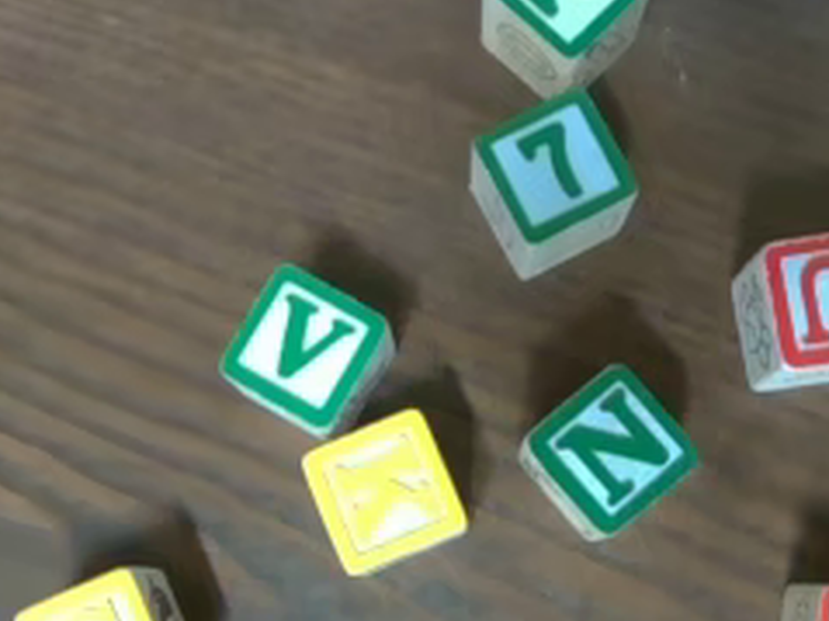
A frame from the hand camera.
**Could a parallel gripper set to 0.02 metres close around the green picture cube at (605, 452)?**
No

